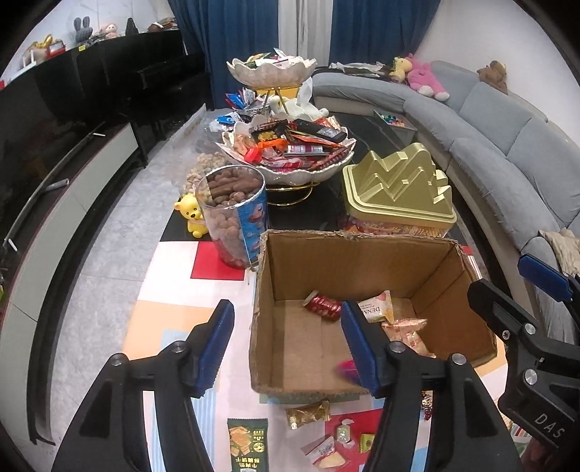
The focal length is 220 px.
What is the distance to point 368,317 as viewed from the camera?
271mm

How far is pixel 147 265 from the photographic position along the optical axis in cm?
82.7

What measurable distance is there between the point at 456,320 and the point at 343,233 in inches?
7.05

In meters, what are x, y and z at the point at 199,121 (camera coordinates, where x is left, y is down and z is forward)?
(0.197, -0.280, 0.411)

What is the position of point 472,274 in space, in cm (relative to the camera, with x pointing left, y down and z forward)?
(-20.3, 3.0, 18.2)

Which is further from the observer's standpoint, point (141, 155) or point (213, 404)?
point (141, 155)

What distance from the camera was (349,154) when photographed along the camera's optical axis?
1.257 ft

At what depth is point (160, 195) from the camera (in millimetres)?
1108

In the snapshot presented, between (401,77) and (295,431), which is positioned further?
(401,77)

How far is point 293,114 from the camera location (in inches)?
22.43

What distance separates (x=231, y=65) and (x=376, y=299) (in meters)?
0.497

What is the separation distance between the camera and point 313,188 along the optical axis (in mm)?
484

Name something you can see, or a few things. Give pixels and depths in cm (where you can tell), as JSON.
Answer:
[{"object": "green cracker pack", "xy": [248, 445]}, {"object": "counter", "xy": [170, 327], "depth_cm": 29.3}, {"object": "gold candy", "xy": [308, 414], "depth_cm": 21.9}]

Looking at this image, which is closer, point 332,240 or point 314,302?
point 332,240

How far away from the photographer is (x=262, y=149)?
0.386 meters

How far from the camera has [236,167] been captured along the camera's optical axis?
0.304m

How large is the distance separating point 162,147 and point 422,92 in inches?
90.74

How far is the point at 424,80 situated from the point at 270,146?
2.077 m
